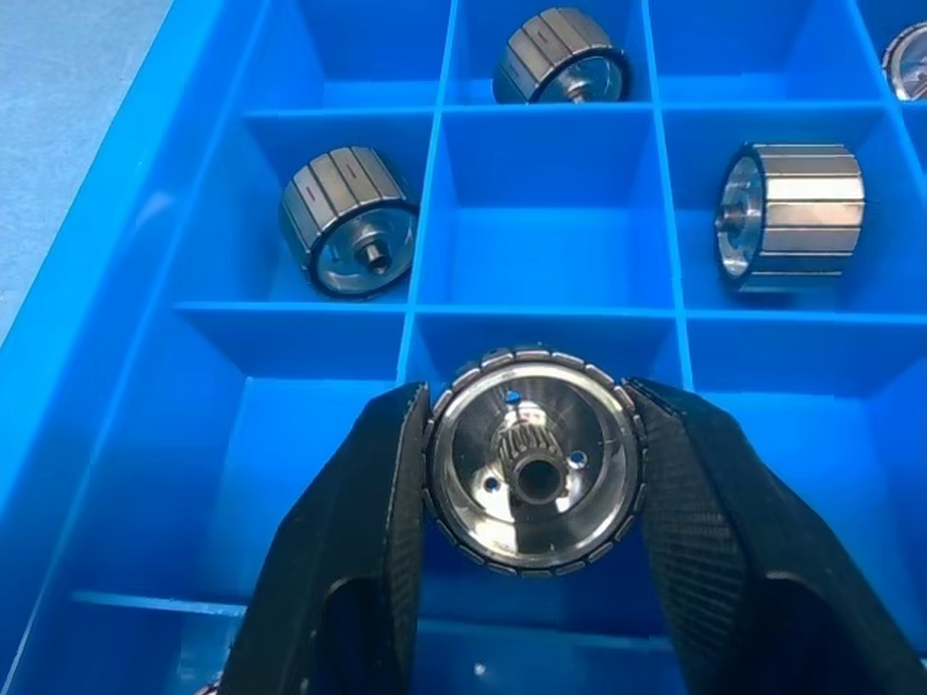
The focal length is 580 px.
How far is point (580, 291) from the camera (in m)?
0.15
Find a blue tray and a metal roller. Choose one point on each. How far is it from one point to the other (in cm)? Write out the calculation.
Blue tray: pixel (149, 442), depth ≈ 10.3 cm
Metal roller: pixel (793, 201), depth ≈ 12.2 cm
Offset across the image ≈ 13.7 cm
Depth offset = 12.2 − 10.3 = 1.9 cm
Straight-line distance = √(offset across the image² + depth offset²) = √(13.7² + 1.9²) = 13.8 cm
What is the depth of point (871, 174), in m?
0.13
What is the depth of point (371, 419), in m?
0.08
